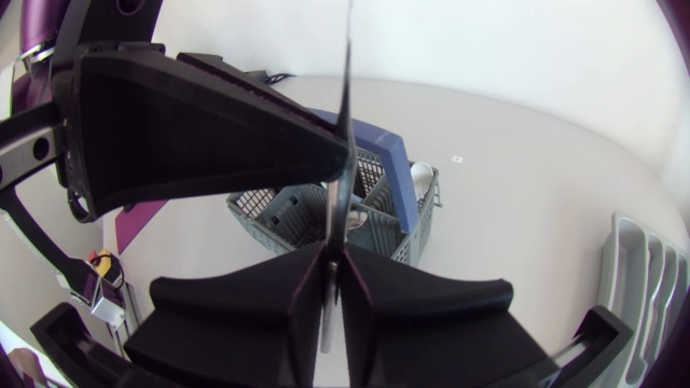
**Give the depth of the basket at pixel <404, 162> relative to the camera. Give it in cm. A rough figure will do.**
16 cm

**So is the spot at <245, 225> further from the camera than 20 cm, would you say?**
yes

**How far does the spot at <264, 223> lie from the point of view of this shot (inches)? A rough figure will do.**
11 in

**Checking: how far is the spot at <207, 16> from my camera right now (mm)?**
1014 mm

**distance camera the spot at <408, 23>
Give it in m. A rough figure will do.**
0.53 m

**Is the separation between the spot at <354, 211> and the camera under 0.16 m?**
no

